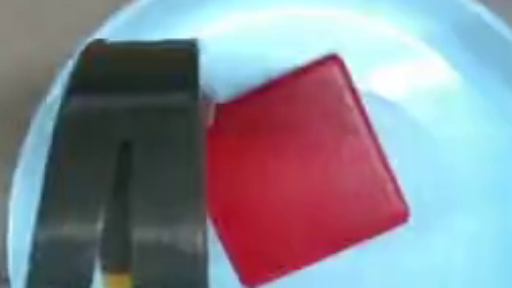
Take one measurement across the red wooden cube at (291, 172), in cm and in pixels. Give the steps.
True size ≈ 4.9 cm
Edge pixels: (255, 88), (329, 257)
Apparent size = sqrt((329 - 255)^2 + (257 - 88)^2) = 184 px
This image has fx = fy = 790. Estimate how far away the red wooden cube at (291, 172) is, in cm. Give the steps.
Depth = focal length * true size / apparent size = 790 * 4.9 / 184 = 21.0 cm
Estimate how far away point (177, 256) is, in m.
0.106
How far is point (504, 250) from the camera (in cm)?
25.4
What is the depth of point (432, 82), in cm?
24.6
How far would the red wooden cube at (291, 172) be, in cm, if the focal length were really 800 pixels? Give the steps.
Depth = focal length * true size / apparent size = 800 * 4.9 / 184 = 21.3 cm
